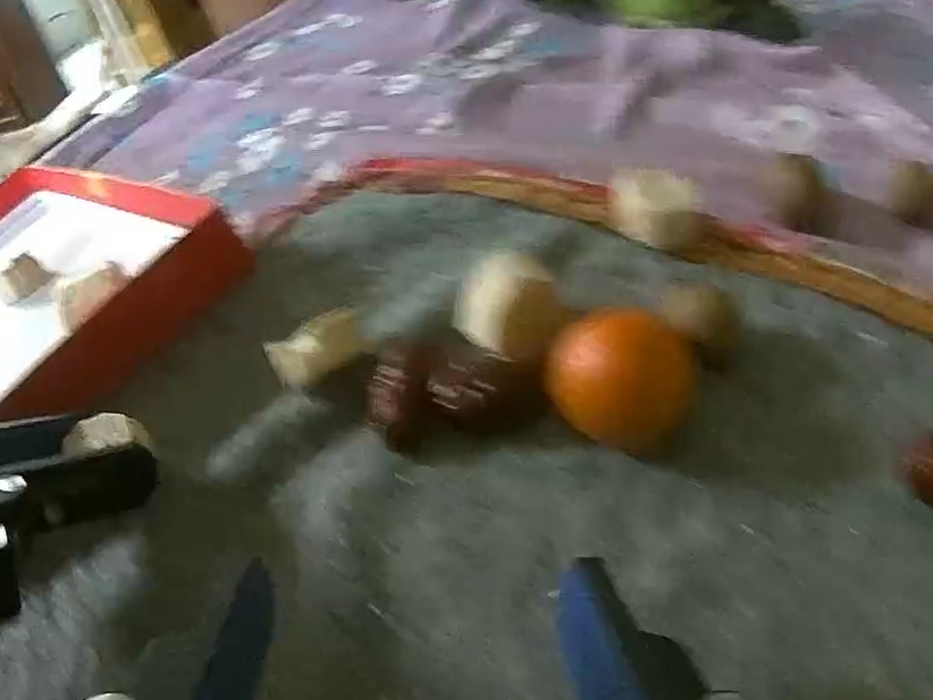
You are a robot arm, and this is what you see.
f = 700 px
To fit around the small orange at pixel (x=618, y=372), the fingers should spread 36 mm.
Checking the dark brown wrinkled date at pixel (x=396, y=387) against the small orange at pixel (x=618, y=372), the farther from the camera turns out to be the dark brown wrinkled date.
